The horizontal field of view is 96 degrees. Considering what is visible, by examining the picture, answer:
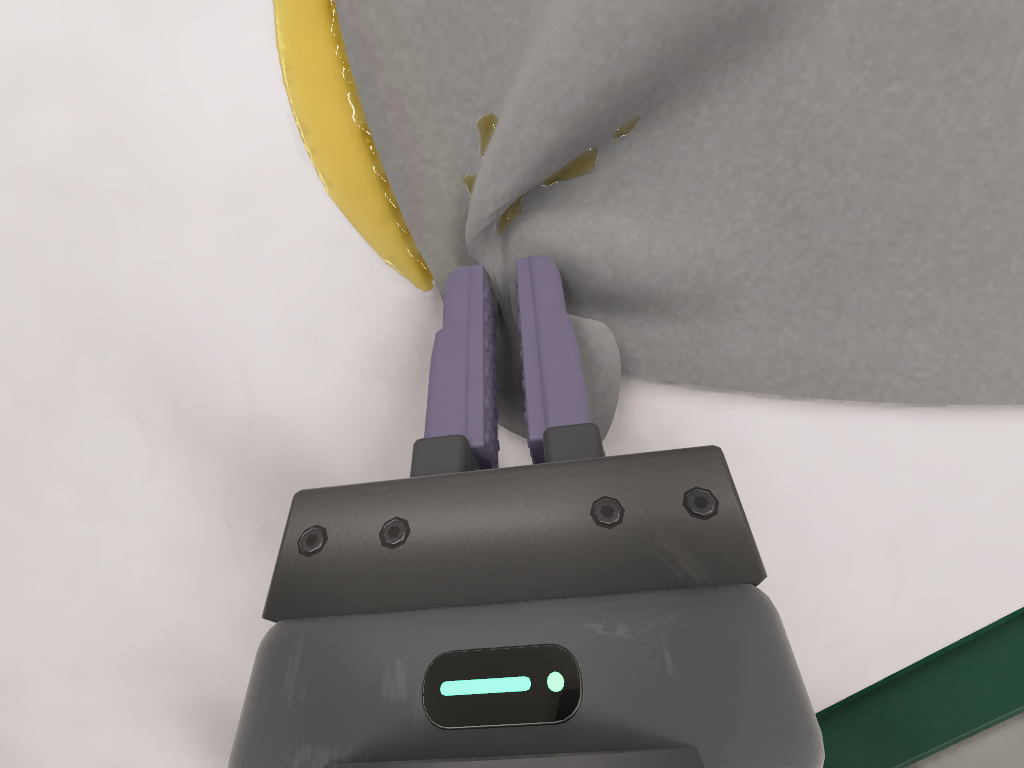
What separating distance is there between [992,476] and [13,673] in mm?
373

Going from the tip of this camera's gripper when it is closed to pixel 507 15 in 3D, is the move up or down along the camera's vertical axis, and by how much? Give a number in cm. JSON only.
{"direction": "up", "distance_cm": 6.9}

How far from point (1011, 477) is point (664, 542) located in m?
0.158

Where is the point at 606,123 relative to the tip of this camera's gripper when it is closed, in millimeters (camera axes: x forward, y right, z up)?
(-11, 26, 38)

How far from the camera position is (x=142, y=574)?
0.175m

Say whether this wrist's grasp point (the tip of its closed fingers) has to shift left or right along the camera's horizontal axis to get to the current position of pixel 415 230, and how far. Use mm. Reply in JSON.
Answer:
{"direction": "left", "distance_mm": 26}

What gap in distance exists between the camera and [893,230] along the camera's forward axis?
0.127 m

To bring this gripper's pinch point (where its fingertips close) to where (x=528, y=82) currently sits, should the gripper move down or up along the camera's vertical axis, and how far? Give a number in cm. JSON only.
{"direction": "up", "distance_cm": 4.6}

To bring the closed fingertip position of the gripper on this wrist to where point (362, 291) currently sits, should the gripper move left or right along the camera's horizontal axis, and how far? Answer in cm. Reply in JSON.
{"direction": "left", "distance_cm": 4.5}

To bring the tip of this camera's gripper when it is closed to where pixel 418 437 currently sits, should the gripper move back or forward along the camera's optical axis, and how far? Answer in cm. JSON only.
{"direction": "forward", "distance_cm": 2.7}

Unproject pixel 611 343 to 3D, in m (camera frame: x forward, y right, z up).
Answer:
(0.127, 0.028, 0.011)

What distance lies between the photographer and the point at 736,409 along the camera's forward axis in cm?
14.5

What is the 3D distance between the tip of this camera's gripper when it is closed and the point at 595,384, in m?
0.037

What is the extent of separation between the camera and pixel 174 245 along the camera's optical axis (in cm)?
14.5

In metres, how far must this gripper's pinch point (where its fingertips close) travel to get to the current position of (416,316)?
0.034

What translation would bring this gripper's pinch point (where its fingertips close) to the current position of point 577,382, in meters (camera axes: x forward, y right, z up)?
(-0.035, 0.015, -0.027)

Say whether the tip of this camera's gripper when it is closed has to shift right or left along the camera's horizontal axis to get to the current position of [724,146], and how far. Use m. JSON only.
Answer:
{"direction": "right", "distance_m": 0.060}

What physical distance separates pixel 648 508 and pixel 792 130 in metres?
0.117

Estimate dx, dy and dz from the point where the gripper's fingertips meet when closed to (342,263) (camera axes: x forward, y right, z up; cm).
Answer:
(1.5, -5.1, 1.0)

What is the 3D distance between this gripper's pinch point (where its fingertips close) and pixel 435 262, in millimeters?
24
